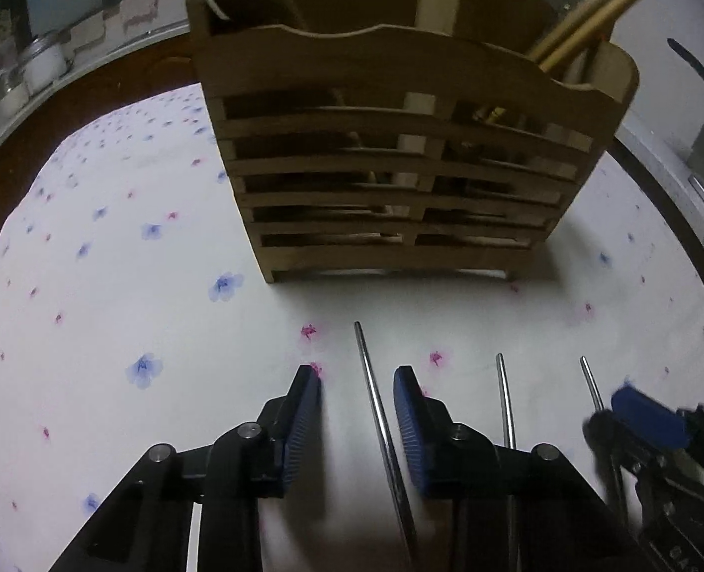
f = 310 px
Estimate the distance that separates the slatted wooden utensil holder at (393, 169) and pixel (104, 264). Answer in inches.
Around 7.3in, point to point.
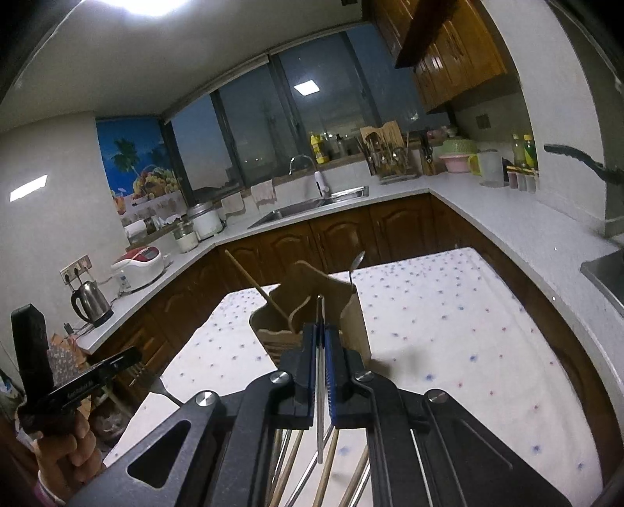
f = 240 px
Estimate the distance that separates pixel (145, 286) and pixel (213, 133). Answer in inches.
Around 63.5in, point to point.
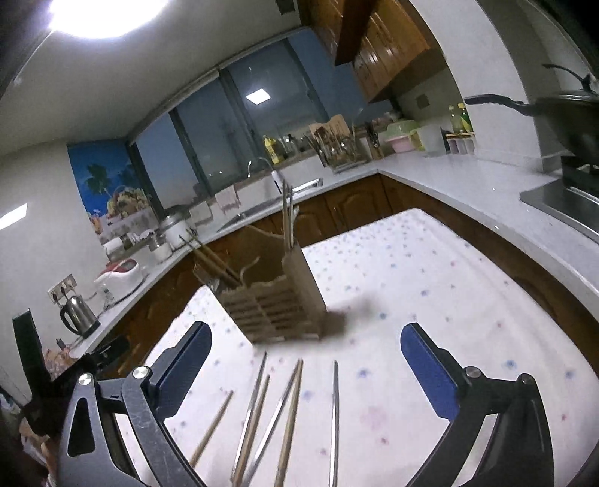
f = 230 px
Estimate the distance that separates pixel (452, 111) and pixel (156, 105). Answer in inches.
Around 101.2in, point to point.
